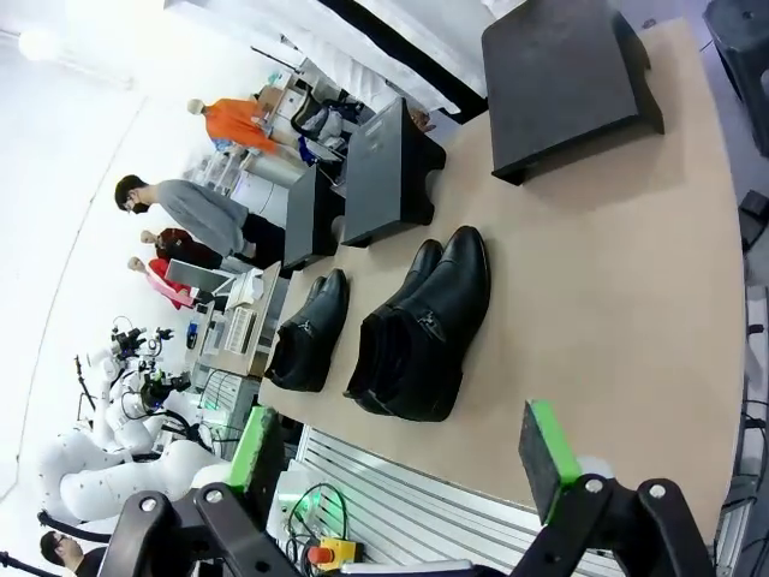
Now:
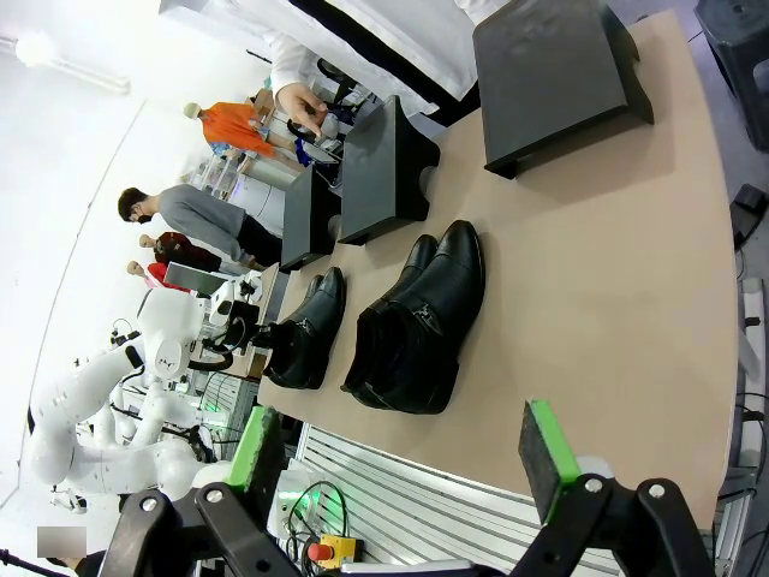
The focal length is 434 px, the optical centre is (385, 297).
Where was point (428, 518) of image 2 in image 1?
[428, 523]
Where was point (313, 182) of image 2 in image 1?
[316, 181]
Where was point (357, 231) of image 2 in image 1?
[360, 234]
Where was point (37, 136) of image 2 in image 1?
[40, 131]
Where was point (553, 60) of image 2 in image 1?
[563, 66]
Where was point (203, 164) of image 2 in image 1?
[206, 160]
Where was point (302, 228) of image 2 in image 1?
[304, 229]
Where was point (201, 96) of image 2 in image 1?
[204, 93]
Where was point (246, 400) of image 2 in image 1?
[247, 399]
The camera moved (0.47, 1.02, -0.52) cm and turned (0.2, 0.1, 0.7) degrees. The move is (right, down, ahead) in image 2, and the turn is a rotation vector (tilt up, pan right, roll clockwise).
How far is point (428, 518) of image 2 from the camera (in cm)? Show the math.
Same point in image 1: (428, 523)
Lens distortion: too large to triangulate
Estimated depth ≈ 68.3 cm
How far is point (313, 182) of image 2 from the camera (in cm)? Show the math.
Same point in image 1: (316, 181)
Lens distortion: small
With the camera's turn undone = (316, 181) rotated by (-0.2, -0.1, -0.7) degrees = (314, 183)
Parallax in x = 314 - 313 = 1 px, too small to triangulate
Estimated depth ≈ 112.5 cm
